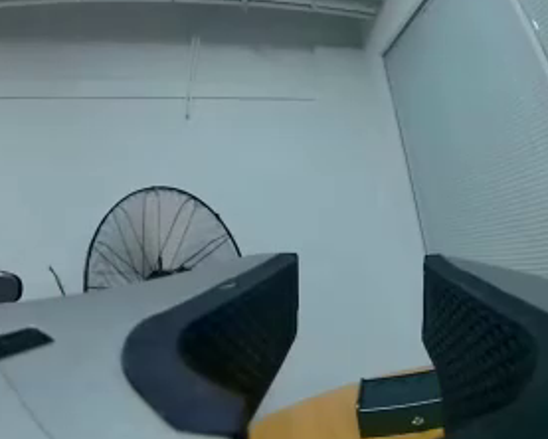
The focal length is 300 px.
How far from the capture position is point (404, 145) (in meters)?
1.805

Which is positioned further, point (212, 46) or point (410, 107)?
point (212, 46)

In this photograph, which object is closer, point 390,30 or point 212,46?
point 390,30

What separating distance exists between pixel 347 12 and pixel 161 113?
1.559 m

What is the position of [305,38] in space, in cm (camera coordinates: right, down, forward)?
(20.0, -146.8, 215.7)

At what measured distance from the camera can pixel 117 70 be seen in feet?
6.697

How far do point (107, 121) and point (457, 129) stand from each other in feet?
7.263

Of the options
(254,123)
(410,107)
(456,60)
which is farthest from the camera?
(254,123)

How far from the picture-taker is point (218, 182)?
1.949 metres

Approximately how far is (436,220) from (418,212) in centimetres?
19.7

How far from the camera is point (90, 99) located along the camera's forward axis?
1996 mm

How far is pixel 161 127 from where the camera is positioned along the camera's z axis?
78.29 inches

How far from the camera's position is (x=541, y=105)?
2.453 ft

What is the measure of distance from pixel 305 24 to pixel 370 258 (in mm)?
1955

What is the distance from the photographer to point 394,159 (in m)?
1.879

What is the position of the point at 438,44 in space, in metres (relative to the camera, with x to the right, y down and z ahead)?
(0.870, -0.915, 1.245)

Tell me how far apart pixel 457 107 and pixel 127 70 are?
227.1 cm

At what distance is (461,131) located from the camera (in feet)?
4.037

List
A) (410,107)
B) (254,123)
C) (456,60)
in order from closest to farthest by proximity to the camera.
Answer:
(456,60)
(410,107)
(254,123)

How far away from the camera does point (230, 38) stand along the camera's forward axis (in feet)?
6.966

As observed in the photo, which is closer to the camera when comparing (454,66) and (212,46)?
(454,66)

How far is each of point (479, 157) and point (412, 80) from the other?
0.745m

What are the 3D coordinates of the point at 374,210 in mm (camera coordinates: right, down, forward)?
(657, -37, 1944)
